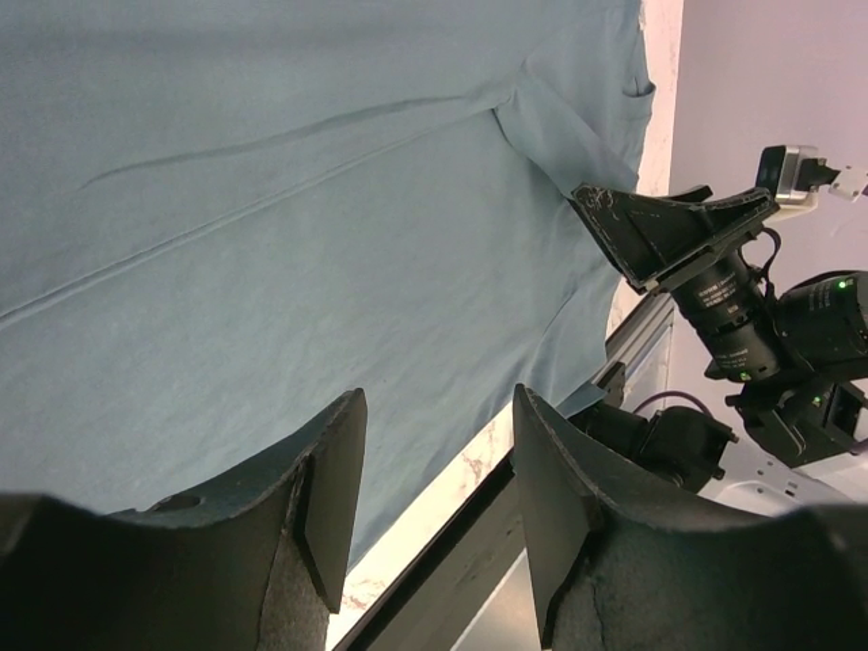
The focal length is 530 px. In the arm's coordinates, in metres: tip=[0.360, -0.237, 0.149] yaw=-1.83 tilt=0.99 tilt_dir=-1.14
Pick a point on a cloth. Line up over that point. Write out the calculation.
Cloth: at (273, 206)
Going straight down, the gripper lands at: (202, 308)
Offset right in the picture ≈ 0.039 m
Offset up in the picture ≈ 0.041 m
Picture right, in the arm's axes = (cos(yaw), sin(yaw)) = (cos(-1.83), sin(-1.83)) = (-0.256, -0.967)
Picture up, in the arm's axes = (-sin(yaw), cos(yaw)) = (0.967, -0.256)
Move = offset right × picture right + offset up × picture up = 0.039 × (-0.256, -0.967) + 0.041 × (0.967, -0.256) = (0.030, -0.048) m
New position = tip + move = (0.360, -0.237) + (0.030, -0.048) = (0.390, -0.285) m
Distance to move = √(0.030² + (-0.048)²) = 0.057 m
Lined up before the move (within 0.02 m)? 0.057 ≥ 0.02, so no
